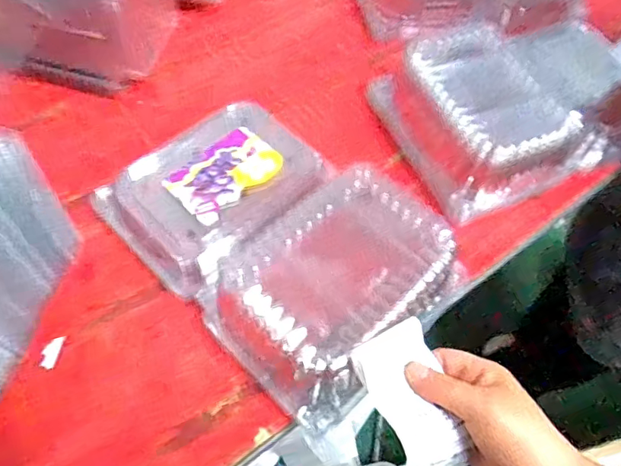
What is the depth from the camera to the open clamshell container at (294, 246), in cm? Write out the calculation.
Edge pixels: (118, 176), (351, 409)
Actual span across the line of sight ≈ 29.7 cm
Apparent span = √((351 − 118)² + (409 − 176)²) = 330 px
Focal length ≈ 510 px
Depth = focal length × actual span ÷ apparent span = 510 × 29.7 ÷ 330 = 45.9 cm
